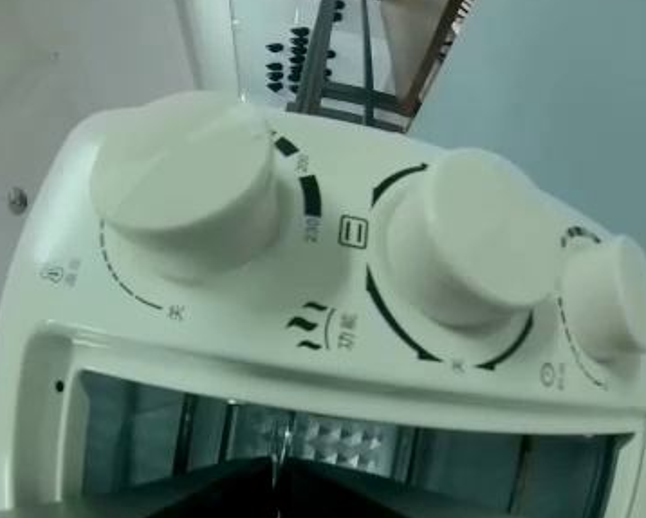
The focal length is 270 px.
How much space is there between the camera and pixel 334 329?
0.238 ft

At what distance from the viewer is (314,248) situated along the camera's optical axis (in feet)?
0.262

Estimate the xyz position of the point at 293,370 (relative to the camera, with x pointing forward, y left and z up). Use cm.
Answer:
(6.8, 0.8, -3.0)

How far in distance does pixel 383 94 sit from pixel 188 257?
1.060m

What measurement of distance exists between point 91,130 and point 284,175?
0.221 feet

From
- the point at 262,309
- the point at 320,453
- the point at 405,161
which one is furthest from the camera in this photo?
the point at 320,453

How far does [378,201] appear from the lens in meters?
0.088

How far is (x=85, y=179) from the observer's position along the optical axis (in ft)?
0.251

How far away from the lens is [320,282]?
0.076 meters

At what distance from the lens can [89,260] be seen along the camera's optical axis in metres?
0.059

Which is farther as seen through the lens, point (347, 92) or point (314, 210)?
point (347, 92)

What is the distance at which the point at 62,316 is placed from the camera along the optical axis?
2.23 inches

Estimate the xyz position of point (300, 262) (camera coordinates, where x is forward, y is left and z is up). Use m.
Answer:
(0.078, 0.006, -0.001)

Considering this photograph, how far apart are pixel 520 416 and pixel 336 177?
0.313 feet

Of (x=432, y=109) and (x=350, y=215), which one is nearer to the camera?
(x=350, y=215)

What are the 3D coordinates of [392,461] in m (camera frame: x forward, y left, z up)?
(0.247, -0.086, -0.218)

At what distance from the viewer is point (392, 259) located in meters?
0.080

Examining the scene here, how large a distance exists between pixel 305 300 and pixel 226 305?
0.022 metres

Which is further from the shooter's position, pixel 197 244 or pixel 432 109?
pixel 432 109

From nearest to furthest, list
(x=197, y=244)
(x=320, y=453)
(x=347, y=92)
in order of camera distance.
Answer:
(x=197, y=244) → (x=320, y=453) → (x=347, y=92)

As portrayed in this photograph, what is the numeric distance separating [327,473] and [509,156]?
0.320 metres

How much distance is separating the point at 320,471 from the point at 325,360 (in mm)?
44

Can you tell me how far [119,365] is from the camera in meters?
0.065
